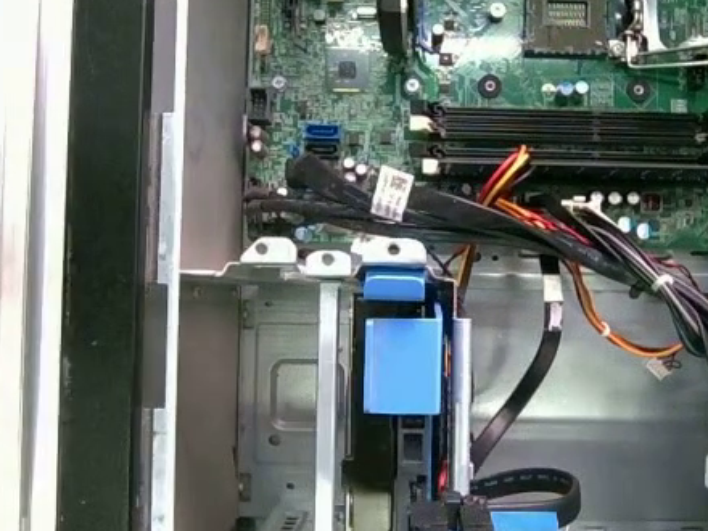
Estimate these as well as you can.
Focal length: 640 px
Estimate the distance between the camera and the motherboard at (544, 34).
A) 57 centimetres B) 31 centimetres
B) 31 centimetres
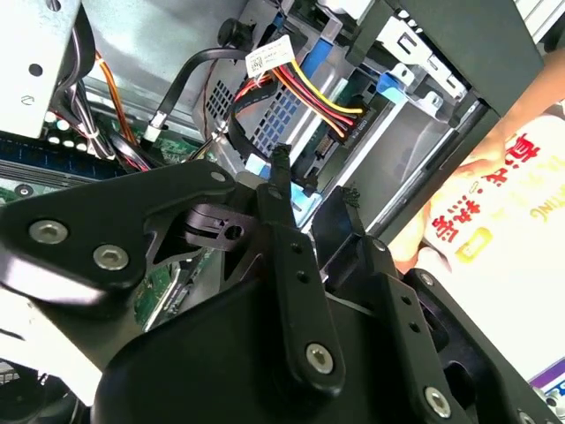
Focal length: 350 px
Estimate the distance between the camera and the spot at (393, 328).
A) 8 centimetres B) 18 centimetres C) 40 centimetres D) 4 centimetres
A) 8 centimetres
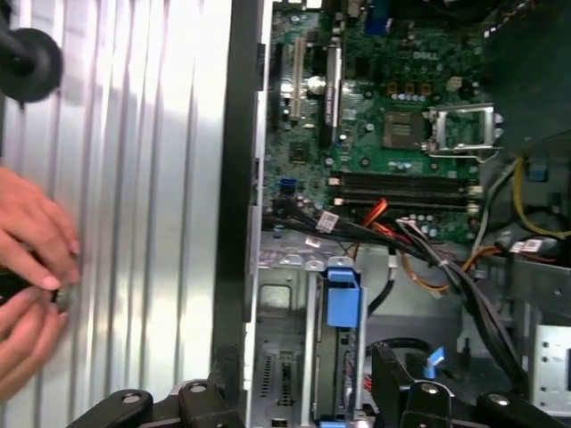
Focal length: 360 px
Estimate the distance between the camera and the spot at (159, 338).
A) 100 centimetres B) 63 centimetres C) 40 centimetres D) 158 centimetres
C) 40 centimetres
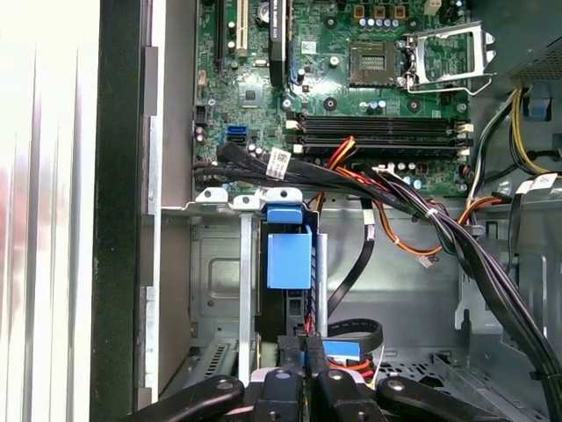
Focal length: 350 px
Estimate the distance between the camera and the spot at (140, 231).
A) 15 centimetres B) 22 centimetres
A) 15 centimetres
